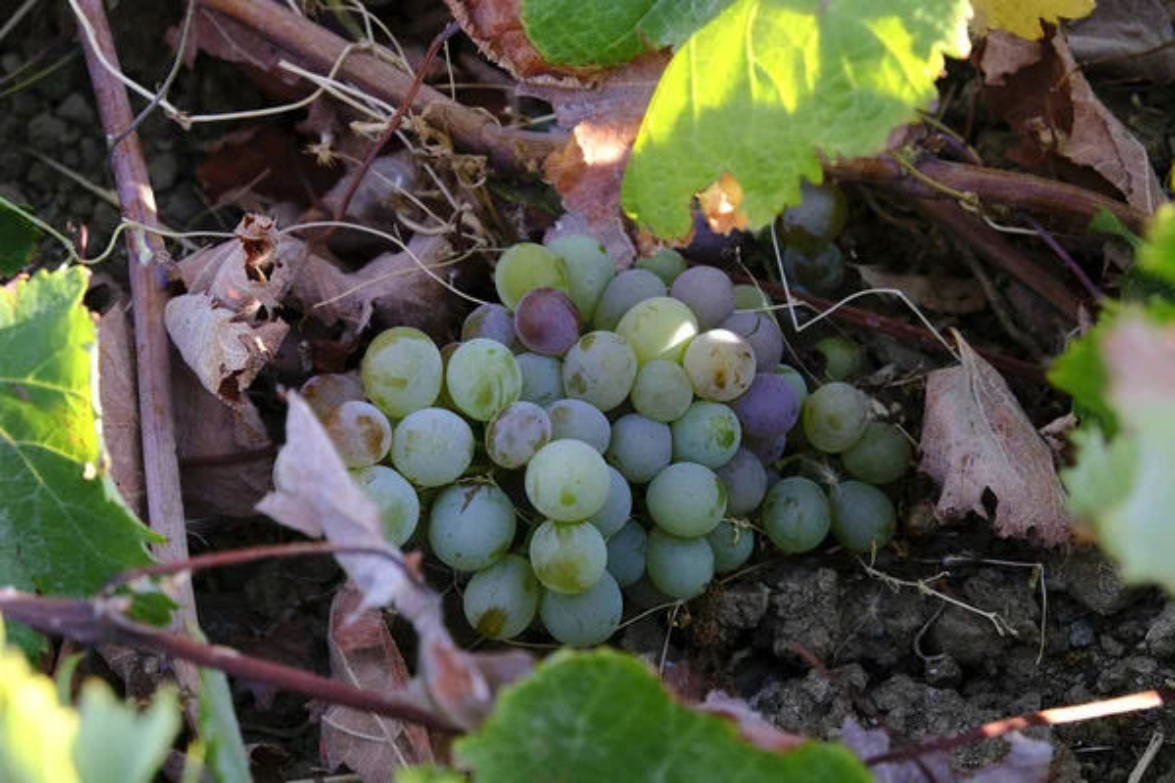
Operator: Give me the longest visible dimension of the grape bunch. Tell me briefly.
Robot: Roughly 103 mm at its longest.
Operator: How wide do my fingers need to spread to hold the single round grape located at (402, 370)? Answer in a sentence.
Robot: I'd say 14 mm.
